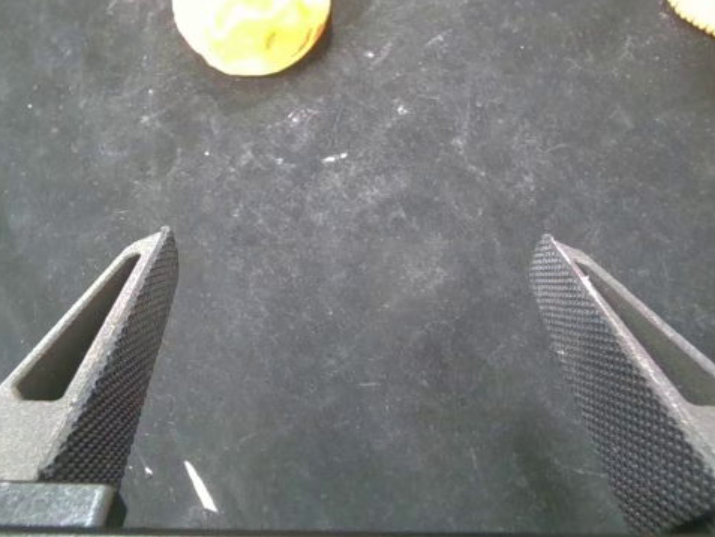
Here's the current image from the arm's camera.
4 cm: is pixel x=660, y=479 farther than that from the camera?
yes
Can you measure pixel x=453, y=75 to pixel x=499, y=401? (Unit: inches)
5.5 in
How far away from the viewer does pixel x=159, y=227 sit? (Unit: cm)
22.4 cm
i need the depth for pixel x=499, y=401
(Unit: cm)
17.5 cm
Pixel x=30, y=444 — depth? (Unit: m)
0.067 m
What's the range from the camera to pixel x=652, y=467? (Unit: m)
0.085 m
